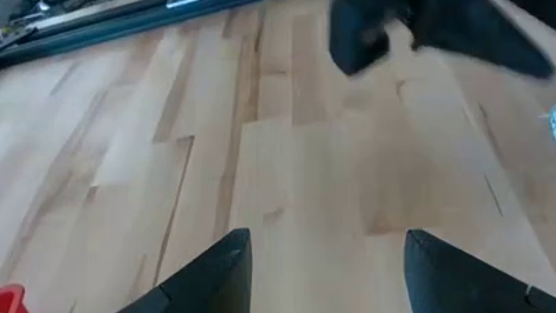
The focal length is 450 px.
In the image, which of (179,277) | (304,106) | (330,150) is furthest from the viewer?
(304,106)

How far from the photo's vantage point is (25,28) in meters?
0.720

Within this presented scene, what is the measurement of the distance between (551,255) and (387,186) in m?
0.099

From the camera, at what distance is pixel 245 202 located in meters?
0.309

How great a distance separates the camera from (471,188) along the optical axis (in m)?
0.264

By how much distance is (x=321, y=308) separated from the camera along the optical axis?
23.1 centimetres

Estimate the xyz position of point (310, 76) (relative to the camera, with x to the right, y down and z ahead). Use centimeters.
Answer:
(3.0, -7.3, 41.2)

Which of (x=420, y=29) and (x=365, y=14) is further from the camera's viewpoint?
(x=420, y=29)

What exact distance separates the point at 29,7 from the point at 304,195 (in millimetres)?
3869

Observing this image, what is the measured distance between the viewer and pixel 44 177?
0.407 meters

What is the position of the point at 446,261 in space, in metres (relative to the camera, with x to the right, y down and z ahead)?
(0.033, 0.020, 0.085)

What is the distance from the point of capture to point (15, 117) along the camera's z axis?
0.519 metres

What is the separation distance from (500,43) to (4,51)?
2.243 feet

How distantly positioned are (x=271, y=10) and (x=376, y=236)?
380mm

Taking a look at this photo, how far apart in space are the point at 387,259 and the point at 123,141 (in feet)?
0.906

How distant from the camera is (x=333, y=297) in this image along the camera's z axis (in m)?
0.234

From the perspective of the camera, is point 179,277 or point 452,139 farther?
point 452,139

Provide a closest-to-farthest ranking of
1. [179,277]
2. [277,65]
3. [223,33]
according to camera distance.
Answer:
1. [179,277]
2. [277,65]
3. [223,33]

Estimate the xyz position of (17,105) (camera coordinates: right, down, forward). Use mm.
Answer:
(-316, -62, 547)

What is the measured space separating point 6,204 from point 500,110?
0.406 metres

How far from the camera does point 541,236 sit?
227 mm

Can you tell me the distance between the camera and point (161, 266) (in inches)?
11.22

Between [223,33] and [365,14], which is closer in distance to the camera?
[365,14]
